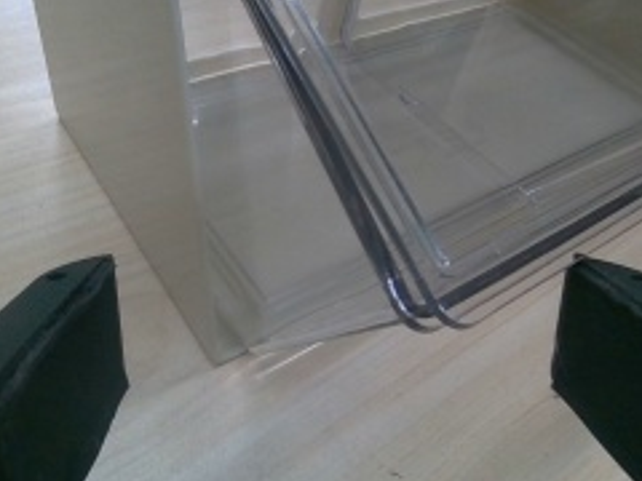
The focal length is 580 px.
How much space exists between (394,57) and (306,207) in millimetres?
114

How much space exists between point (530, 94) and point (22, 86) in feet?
0.737

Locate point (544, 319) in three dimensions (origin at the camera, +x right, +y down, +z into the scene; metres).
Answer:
(0.073, 0.026, 0.195)

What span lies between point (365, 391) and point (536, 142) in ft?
0.483

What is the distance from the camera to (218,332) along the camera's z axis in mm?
157

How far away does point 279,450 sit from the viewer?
15.0cm

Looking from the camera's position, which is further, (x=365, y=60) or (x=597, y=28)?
(x=597, y=28)

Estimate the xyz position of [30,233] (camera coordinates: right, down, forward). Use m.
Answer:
(-0.093, -0.002, 0.179)

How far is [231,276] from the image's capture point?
176 mm

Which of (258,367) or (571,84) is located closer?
(258,367)

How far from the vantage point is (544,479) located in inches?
6.22

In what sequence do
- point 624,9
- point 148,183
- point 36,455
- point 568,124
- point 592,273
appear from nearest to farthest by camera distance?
point 36,455
point 592,273
point 148,183
point 568,124
point 624,9

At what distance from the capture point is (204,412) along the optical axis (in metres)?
0.152

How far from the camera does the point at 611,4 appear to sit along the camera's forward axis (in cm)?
30.4

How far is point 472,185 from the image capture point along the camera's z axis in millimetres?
231

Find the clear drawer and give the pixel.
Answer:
(464, 132)

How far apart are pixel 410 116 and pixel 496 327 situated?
0.344ft

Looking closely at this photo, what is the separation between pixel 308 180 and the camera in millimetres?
217
